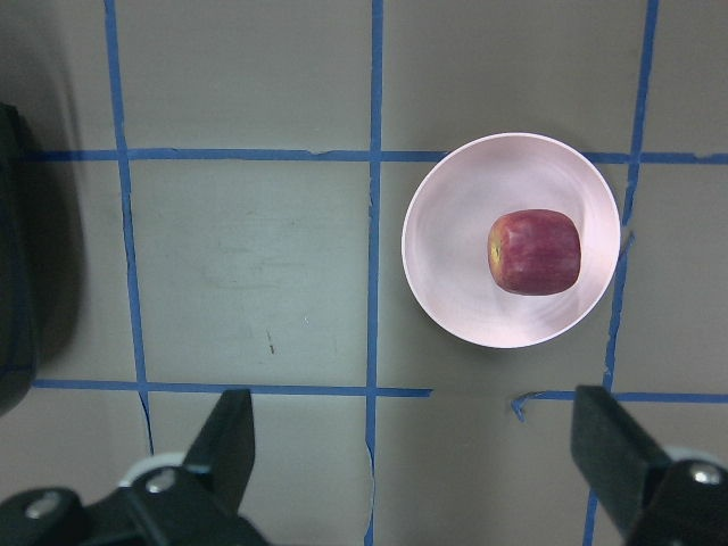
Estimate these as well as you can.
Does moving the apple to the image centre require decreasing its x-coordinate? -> Yes.
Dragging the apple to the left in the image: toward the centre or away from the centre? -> Toward the centre.
